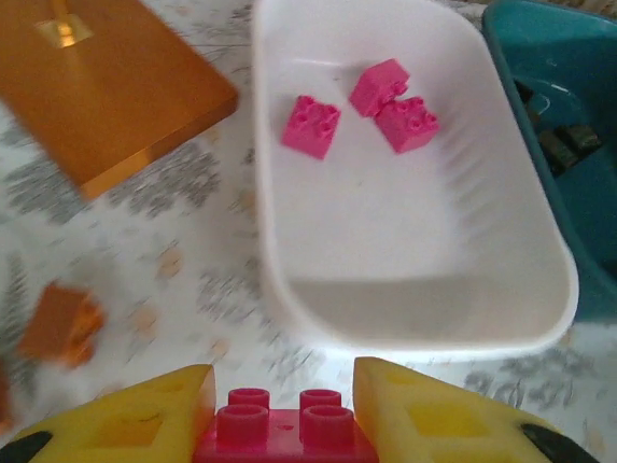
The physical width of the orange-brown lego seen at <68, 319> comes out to 1 inch.
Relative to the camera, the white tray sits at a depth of 11 inches.
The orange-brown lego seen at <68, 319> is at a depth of 7 inches.
